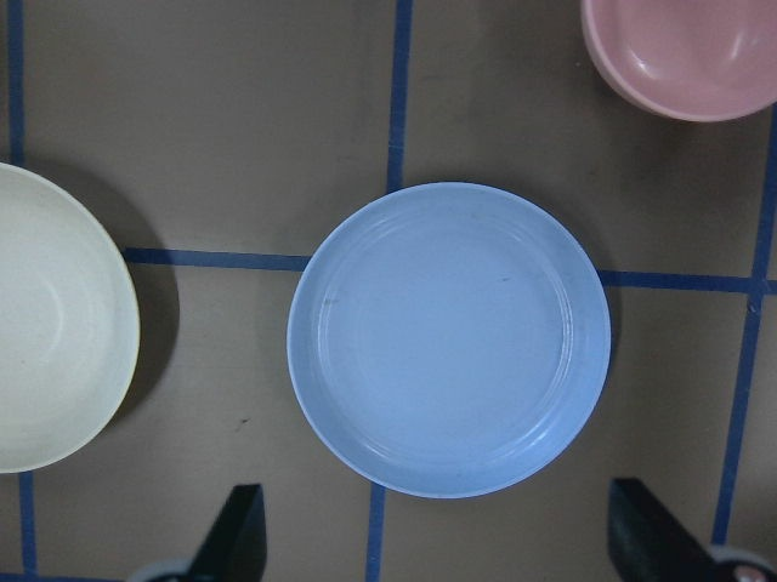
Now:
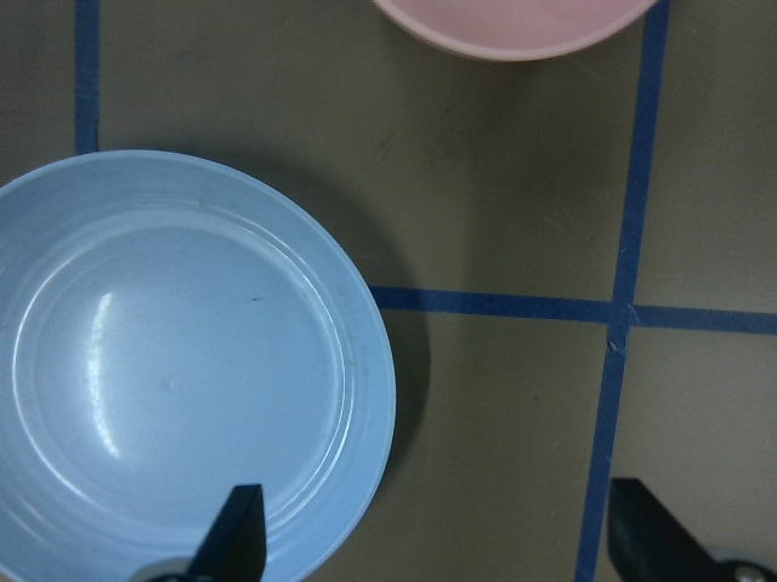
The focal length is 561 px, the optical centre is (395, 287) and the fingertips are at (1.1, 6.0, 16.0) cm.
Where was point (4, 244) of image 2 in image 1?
[346, 245]
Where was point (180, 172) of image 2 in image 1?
[466, 195]
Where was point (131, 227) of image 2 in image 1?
[423, 232]
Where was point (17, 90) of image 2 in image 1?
[350, 143]
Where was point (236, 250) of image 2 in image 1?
[492, 245]
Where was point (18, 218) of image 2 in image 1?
[358, 228]
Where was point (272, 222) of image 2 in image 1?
[523, 226]
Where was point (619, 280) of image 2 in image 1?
[756, 262]
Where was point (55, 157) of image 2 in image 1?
[373, 186]
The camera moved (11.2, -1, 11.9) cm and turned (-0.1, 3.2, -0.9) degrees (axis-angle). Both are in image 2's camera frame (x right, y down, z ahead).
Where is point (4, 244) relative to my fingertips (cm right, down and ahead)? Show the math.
Match in image 1: (346, 245)
Lens distortion: small
Corrected for the turn = (346, 245) rotated by (0.1, -3.2, 0.9) degrees = (315, 243)
Disparity in x = 315 - 4 = 311 px
Pixels from centre = 315 - 395 = -80 px
Depth = (focal length * move right - pixels from centre * move ahead) / disparity = (561 * 11.2 - (-80) * 11.9) / 311 = (6283.2 - (-952)) / 311 = 7235.2 / 311 = 23.3 cm
Right of the camera = (x - centre x) * depth / focal length = (4 - 395) * 23.3 / 561 = -16.2 cm
Down from the camera = (y - centre y) * depth / focal length = (244 - 287) * 23.3 / 561 = -1.8 cm
From the fingertips = (right, down, depth) - fingertips = (-16.2, -1.8, 23.3) - (1.1, 6.0, 16.0) = (-17.3, -7.8, 7.3) cm
Between the fingers? no
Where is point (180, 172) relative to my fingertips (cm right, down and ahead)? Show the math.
Match in image 1: (466, 195)
Lens distortion: small
Corrected for the turn = (466, 195) rotated by (0.1, -3.2, 0.9) degrees = (436, 195)
Disparity in x = 436 - 180 = 256 px
Pixels from centre = 436 - 395 = 41 px
Depth = (focal length * move right - pixels from centre * move ahead) / disparity = (561 * 11.2 - 41 * 11.9) / 256 = (6283.2 - 487.9) / 256 = 5795.3 / 256 = 22.6 cm
Right of the camera = (x - centre x) * depth / focal length = (180 - 395) * 22.6 / 561 = -8.7 cm
Down from the camera = (y - centre y) * depth / focal length = (172 - 287) * 22.6 / 561 = -4.6 cm
From the fingertips = (right, down, depth) - fingertips = (-8.7, -4.6, 22.6) - (1.1, 6.0, 16.0) = (-9.8, -10.6, 6.6) cm
Between the fingers? no
